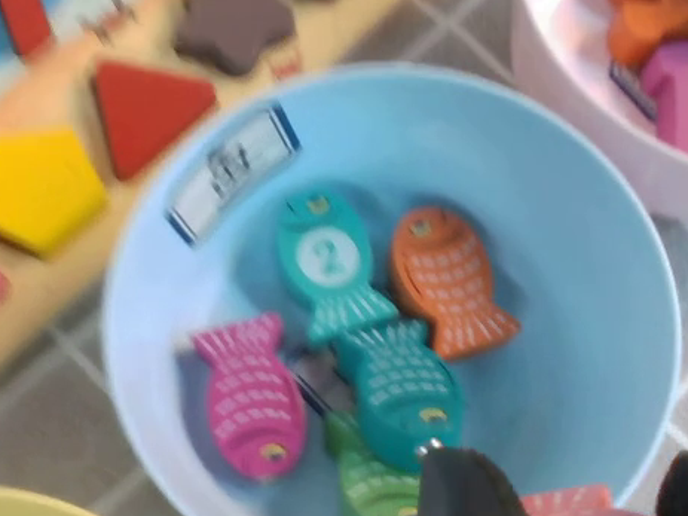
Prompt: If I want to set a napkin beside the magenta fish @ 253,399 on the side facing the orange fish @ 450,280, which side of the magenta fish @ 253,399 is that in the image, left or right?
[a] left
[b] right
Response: b

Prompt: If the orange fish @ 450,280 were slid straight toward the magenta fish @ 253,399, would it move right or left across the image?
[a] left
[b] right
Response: a

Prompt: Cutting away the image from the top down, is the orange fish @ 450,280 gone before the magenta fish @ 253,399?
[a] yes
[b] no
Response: a

